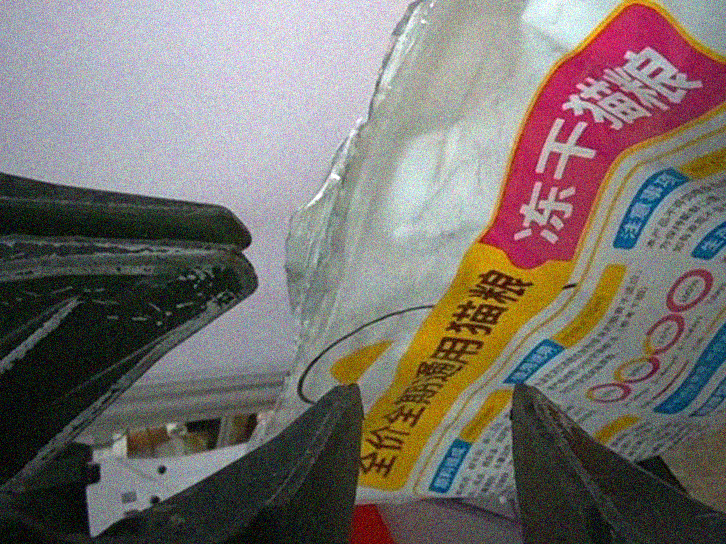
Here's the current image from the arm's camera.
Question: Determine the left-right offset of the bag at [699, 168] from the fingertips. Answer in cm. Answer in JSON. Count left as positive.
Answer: {"left_cm": -7.0}

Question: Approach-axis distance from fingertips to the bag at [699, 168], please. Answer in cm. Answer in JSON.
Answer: {"estimate_cm": 6.6}

